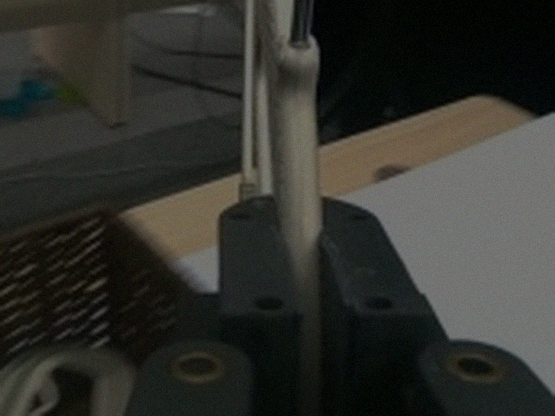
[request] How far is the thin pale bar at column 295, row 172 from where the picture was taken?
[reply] Approximately 0.106 m
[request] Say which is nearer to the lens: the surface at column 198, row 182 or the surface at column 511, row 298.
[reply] The surface at column 511, row 298
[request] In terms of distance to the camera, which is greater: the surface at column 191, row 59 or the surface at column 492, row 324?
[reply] The surface at column 191, row 59
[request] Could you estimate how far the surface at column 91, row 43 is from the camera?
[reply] Approximately 1.867 m
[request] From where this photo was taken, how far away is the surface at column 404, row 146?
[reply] Approximately 0.740 m
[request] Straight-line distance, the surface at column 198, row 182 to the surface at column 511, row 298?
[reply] Approximately 1.289 m
